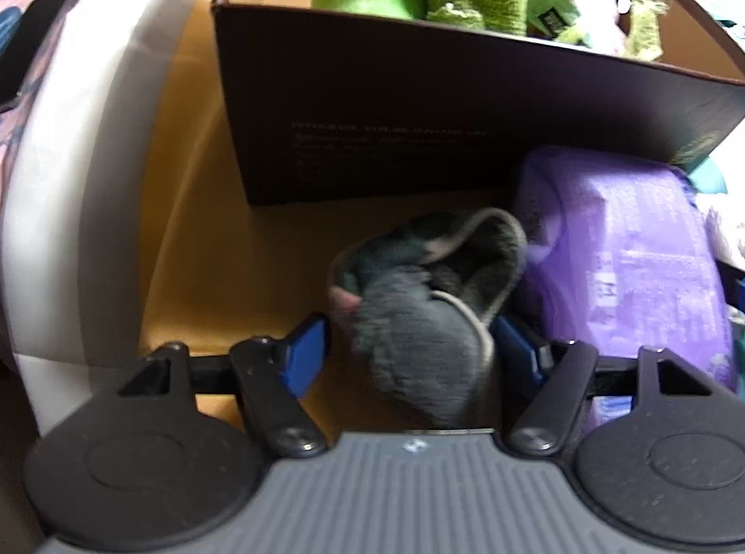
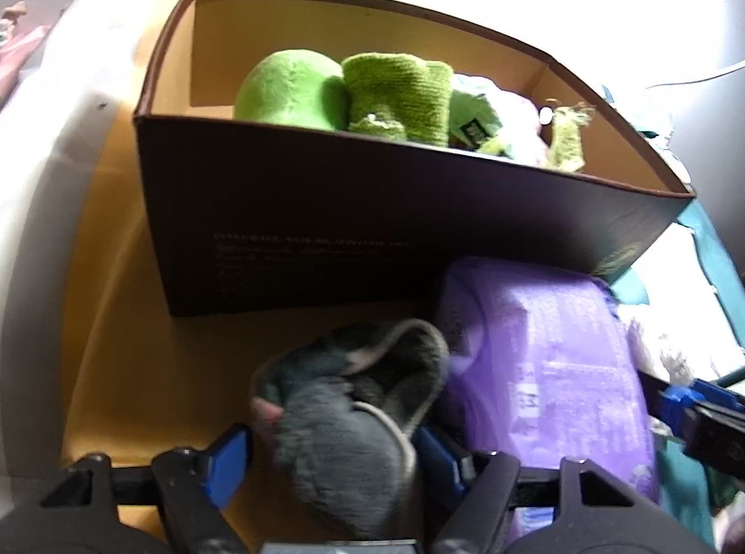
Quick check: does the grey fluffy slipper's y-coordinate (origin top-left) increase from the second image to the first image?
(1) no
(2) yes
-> 1
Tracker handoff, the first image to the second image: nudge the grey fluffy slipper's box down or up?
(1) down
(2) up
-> 1
